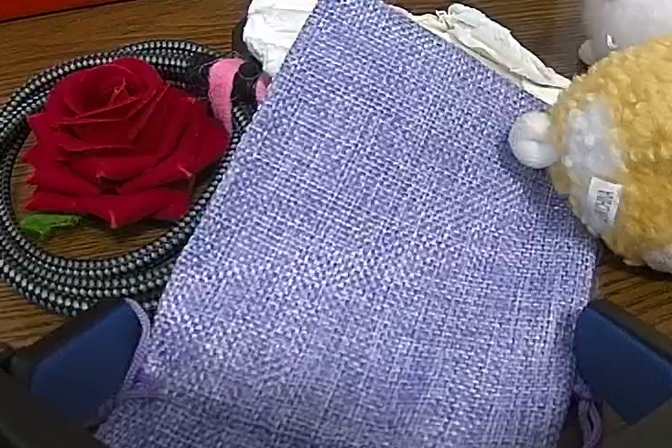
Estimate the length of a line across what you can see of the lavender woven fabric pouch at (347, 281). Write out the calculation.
Actual size ≈ 9.2 cm
Edge pixels: (208, 208), (568, 398)
Apparent size = √((568 - 208)² + (398 - 208)²) = 407 px
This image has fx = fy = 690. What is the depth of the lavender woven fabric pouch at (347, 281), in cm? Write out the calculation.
Depth = focal length · actual size / apparent size = 690 · 9.2 / 407 = 15.6 cm
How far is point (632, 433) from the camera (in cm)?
7.2
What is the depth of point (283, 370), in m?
0.136
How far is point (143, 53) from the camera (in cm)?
19.9
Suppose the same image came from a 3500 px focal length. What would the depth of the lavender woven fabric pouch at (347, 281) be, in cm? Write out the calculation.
Depth = focal length · actual size / apparent size = 3500 · 9.2 / 407 = 79.1 cm
